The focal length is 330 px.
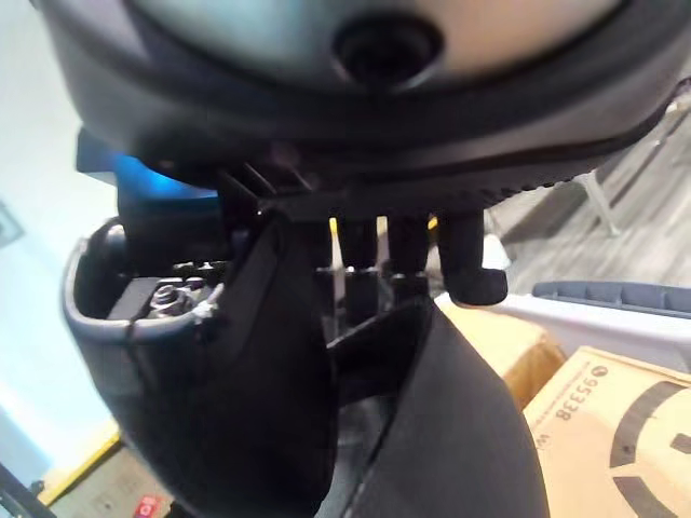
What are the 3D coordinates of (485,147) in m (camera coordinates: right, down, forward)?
(0.023, -0.020, 0.056)

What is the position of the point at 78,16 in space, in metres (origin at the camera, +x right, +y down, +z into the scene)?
(-0.035, -0.032, 0.040)

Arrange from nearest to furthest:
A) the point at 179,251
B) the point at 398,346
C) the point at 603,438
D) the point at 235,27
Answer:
the point at 235,27 < the point at 179,251 < the point at 398,346 < the point at 603,438

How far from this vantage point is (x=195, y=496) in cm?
5.7

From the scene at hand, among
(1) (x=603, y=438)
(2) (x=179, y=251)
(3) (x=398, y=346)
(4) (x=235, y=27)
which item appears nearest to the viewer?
(4) (x=235, y=27)

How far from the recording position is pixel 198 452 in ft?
0.17

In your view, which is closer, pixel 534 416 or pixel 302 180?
pixel 302 180

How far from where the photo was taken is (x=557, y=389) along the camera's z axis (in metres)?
0.20

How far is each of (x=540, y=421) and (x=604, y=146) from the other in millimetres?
187

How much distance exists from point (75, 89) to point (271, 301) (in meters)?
0.04

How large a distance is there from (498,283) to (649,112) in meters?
0.08

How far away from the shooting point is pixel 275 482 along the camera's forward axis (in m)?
0.06

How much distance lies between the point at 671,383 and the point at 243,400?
0.22 meters

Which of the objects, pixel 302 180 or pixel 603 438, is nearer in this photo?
pixel 302 180

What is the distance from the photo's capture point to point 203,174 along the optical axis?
0.06 meters

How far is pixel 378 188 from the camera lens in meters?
0.07

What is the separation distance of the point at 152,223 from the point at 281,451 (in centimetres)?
4.9

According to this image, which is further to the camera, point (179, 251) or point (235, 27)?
point (179, 251)

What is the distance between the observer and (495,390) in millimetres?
74

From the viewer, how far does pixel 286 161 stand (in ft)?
0.18

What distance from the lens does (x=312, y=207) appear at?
8.0 cm

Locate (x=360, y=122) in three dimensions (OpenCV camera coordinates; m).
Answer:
(0.001, -0.022, 0.051)

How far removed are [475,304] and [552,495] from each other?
0.387 ft
